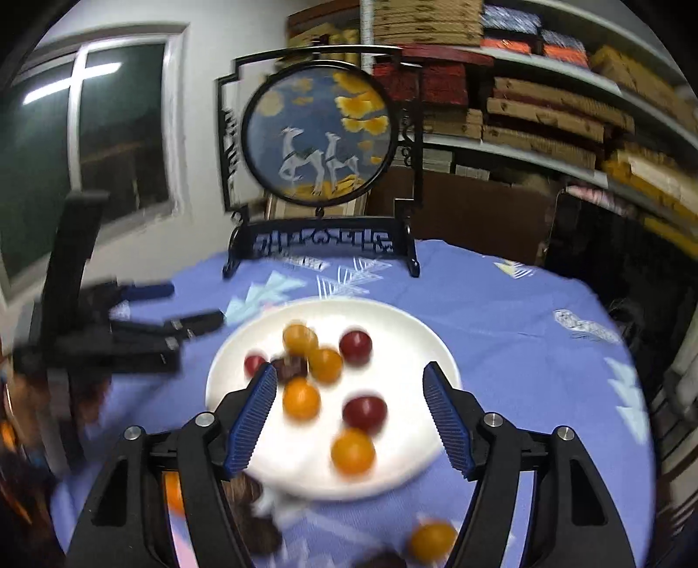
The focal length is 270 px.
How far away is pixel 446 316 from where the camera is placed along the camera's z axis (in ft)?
1.277

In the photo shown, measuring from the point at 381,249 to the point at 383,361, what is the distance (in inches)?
12.37

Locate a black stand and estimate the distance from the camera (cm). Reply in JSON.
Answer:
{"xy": [319, 131], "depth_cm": 43.2}

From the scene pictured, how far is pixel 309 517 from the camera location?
0.157 metres

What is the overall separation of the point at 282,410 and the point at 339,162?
0.430m

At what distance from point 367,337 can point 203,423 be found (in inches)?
8.94

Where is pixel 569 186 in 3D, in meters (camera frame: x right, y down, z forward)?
(0.963, -0.490, 0.815)

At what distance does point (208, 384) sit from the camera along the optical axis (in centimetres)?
22.8

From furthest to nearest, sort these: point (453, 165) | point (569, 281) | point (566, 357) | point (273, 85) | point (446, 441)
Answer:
point (453, 165)
point (569, 281)
point (273, 85)
point (566, 357)
point (446, 441)

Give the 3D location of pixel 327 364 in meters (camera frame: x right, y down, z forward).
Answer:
(-0.023, 0.067, 0.262)

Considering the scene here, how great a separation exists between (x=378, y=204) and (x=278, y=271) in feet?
2.914

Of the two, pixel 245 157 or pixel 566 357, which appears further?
pixel 245 157

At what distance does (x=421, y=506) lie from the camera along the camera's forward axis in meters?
0.164

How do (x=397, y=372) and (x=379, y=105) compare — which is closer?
(x=397, y=372)

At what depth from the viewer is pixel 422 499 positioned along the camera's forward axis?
0.169m

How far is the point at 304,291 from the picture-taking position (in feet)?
1.480

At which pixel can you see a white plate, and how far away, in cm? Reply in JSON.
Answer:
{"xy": [410, 332], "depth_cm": 32.0}

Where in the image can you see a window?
[87,144]

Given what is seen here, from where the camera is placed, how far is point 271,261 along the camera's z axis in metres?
0.555

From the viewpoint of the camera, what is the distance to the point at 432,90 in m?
0.822
